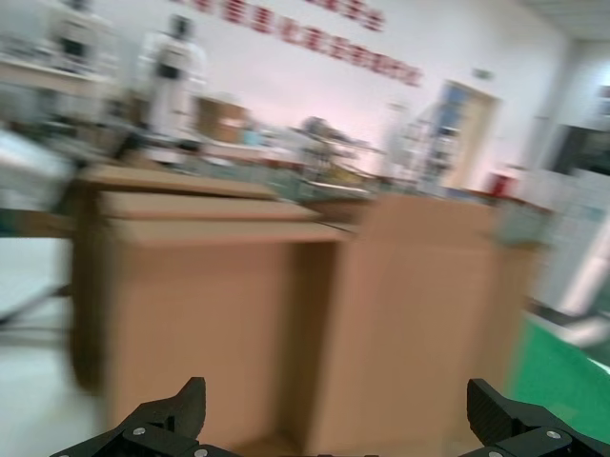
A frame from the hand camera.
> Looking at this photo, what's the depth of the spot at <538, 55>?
The camera's distance to the spot at <538, 55> comes out to 6.819 m.
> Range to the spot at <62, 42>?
Relative to the camera, the spot at <62, 42> sits at a depth of 3.048 m.
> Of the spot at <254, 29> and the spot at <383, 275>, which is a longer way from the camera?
Of the spot at <254, 29> and the spot at <383, 275>, the camera is farther from the spot at <254, 29>.
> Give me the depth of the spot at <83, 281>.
In this image, the depth of the spot at <83, 281> is roughly 0.397 m.
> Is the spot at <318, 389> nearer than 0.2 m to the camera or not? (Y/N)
N
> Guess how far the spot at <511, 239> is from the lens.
The spot at <511, 239> is at a depth of 0.396 m.
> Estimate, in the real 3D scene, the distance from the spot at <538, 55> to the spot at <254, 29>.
The direct distance between the spot at <538, 55> and the spot at <254, 29> works out to 5.503 m.
